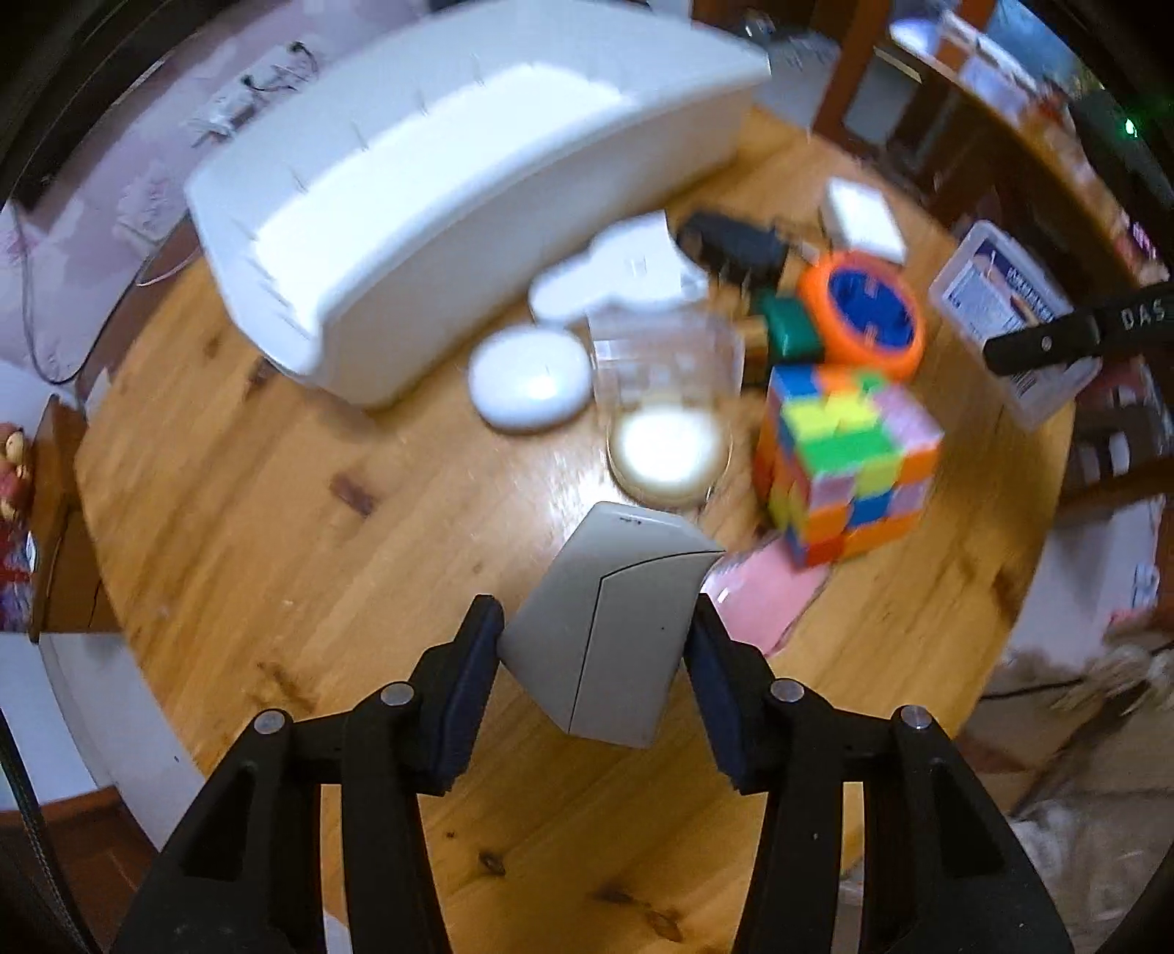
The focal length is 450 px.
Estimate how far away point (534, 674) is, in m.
0.11
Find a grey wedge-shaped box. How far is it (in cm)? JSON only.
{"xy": [610, 624], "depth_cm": 10.4}
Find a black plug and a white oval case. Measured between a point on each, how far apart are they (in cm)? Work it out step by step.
Black plug: pixel (727, 239), depth ≈ 19.2 cm
White oval case: pixel (530, 381), depth ≈ 17.9 cm
Difference across the image ≈ 12.3 cm
Depth difference = 19.2 − 17.9 = 1.3 cm
Straight-line distance = √(difference across the image² + depth difference²) = √(12.3² + 1.3²) = 12.4 cm
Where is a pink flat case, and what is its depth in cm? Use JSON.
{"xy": [767, 595], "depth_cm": 17.2}
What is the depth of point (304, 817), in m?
0.05
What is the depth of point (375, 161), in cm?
22.6
